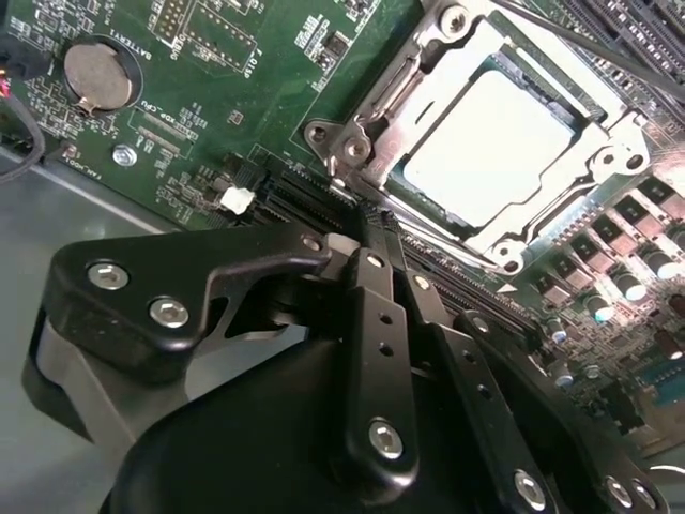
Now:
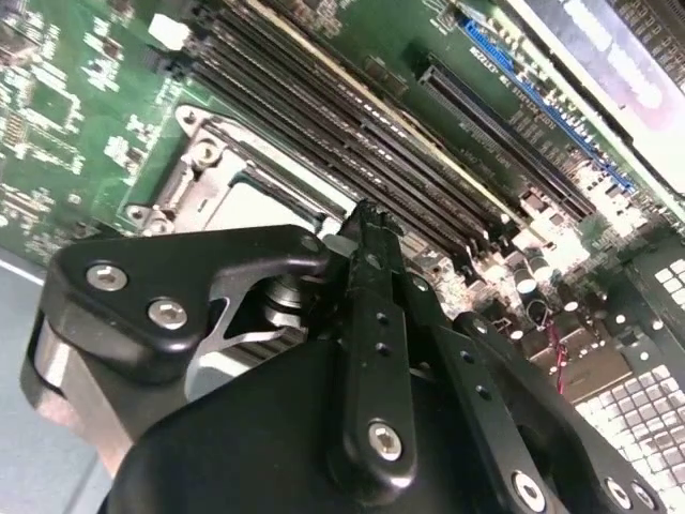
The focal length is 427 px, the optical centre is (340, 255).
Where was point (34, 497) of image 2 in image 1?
out of view
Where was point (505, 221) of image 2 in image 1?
out of view
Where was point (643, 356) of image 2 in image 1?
out of view
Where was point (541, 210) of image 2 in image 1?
out of view
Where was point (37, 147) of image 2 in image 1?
[201, 39]
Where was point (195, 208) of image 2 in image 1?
[413, 115]
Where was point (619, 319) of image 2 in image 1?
out of view
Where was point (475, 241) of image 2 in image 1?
out of view
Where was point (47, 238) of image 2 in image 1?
[186, 180]
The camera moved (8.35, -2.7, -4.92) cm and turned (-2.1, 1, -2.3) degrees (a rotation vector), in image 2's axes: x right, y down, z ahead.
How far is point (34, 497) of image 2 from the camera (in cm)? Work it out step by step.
Same point in image 1: out of view, so can't triangulate
Estimated depth: about 15.9 cm
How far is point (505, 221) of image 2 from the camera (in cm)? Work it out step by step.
Same point in image 1: out of view, so can't triangulate
Estimated depth: about 18.0 cm
